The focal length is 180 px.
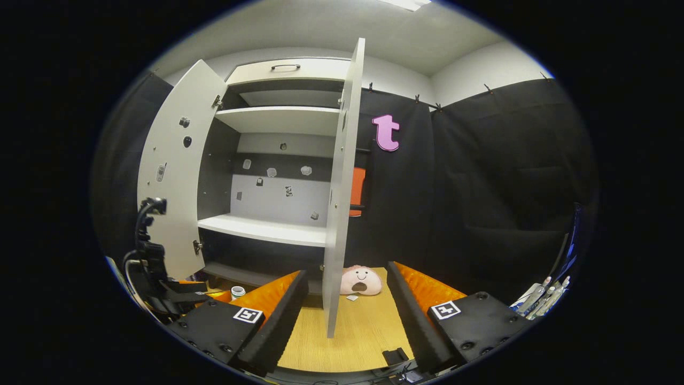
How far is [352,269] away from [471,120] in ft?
4.052

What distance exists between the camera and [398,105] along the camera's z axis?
40.07 inches

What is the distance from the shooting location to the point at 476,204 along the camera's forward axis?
2.523ft

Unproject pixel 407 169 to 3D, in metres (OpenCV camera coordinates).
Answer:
(0.410, -0.197, 1.006)

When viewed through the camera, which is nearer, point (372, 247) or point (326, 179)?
point (326, 179)

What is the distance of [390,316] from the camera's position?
1.628ft

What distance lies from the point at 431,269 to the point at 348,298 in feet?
2.168

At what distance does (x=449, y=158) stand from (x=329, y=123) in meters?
0.838

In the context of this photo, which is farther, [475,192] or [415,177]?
[415,177]

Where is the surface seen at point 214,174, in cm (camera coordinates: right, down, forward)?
(-51.0, -10.2, 52.9)

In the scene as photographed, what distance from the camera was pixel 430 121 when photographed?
3.407ft

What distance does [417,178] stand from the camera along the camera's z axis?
1013mm

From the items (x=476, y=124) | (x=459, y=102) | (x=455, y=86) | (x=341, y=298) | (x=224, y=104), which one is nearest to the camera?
(x=224, y=104)

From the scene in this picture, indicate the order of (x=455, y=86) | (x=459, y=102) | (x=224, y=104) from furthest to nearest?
(x=455, y=86) > (x=459, y=102) > (x=224, y=104)

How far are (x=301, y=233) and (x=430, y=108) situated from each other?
138.4 centimetres

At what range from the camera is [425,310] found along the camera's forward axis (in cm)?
6.7

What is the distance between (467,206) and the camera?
82.3 cm

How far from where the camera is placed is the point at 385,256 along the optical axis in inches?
38.93

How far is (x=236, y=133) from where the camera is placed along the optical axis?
0.651 meters

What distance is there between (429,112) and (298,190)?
115.1cm

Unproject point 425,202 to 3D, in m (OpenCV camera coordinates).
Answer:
(0.535, 0.045, 1.018)

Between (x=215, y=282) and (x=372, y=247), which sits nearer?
(x=215, y=282)

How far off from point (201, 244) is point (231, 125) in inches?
22.13
